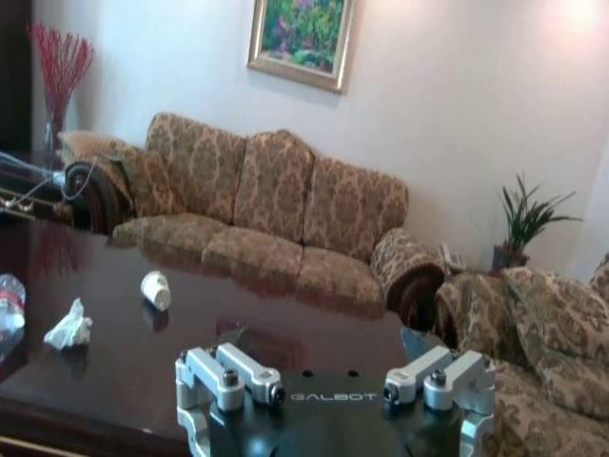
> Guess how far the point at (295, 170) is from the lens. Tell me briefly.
Somewhere near 7.9 feet.
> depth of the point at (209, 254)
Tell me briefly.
5.9 feet or so.
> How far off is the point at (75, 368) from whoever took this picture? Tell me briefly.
Estimated at 2.3 feet.
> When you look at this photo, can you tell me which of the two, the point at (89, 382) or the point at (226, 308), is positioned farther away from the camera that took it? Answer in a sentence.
I think the point at (226, 308).
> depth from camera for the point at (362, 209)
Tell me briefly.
About 7.8 feet from the camera.
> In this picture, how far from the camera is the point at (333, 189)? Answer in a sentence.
That's 7.8 feet.
